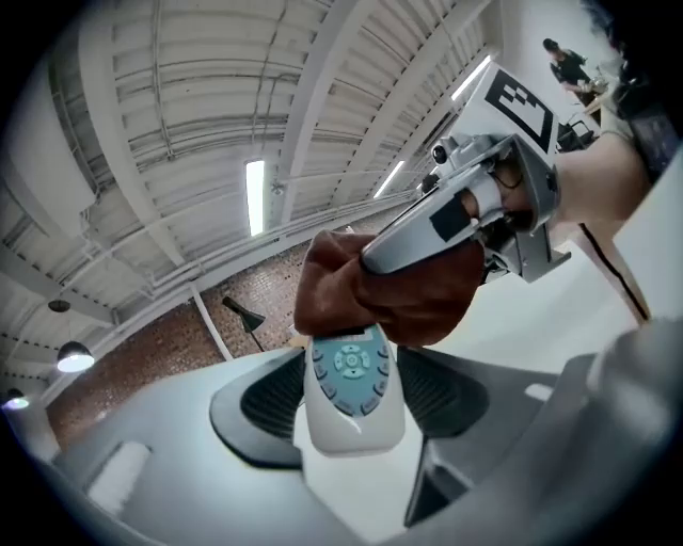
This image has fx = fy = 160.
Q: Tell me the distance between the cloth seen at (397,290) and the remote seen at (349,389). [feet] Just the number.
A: 0.2
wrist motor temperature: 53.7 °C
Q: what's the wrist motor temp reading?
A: The wrist motor temperature reads 53.7 °C.
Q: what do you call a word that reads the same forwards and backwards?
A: It's called a palindrome.
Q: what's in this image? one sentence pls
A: A fisheye view of a gripper with dark ribbed fingers around a white remote with a blue-grey button panel, with a brown cloth-like item and another gripper-like device just behind it.
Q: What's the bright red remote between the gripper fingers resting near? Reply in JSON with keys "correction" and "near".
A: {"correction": "the remote is white with a blue-grey button panel, not bright red", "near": "brown cloth-like item"}
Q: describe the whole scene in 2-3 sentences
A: A fisheye camera looks past two dark ribbed gripper fingers at a white remote, with a brown cloth-like item behind it and an arm wearing or holding a silver device with a black-and-white marker. The room has a white beamed ceiling with strip lights and a brick wall. A person in dark clothes is in the background at the upper right.
